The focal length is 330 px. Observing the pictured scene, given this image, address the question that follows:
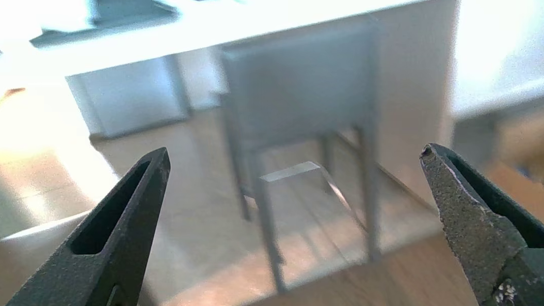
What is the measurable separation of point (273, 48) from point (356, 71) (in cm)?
21.7

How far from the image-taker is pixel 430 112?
3.312 ft

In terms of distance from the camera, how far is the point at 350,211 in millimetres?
1342

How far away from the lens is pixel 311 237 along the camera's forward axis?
1245mm

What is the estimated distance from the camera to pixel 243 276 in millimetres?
1138

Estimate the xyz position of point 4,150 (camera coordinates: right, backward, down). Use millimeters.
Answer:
(-1920, -2334, -16)

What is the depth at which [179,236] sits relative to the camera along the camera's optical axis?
1.346 meters

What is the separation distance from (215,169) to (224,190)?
21.6 cm

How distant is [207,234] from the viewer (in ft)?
4.385

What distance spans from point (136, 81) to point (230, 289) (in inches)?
65.14

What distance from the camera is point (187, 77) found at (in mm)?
2438

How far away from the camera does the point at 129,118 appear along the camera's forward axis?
231.6cm

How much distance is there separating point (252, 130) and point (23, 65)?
0.450 metres

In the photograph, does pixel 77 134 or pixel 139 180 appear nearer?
pixel 139 180

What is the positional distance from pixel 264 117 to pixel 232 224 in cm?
72.0

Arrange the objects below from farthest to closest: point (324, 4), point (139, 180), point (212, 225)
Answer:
point (212, 225) > point (324, 4) > point (139, 180)

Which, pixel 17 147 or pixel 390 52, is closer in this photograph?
pixel 390 52

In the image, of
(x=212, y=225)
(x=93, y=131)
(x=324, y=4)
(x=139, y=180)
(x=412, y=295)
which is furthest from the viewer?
(x=93, y=131)

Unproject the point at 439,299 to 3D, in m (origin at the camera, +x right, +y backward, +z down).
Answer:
(0.509, -0.965, 0.443)

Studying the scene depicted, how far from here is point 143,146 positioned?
7.019 feet

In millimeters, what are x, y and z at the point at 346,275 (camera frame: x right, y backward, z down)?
(251, -1081, 413)

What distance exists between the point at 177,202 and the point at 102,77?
1128 millimetres
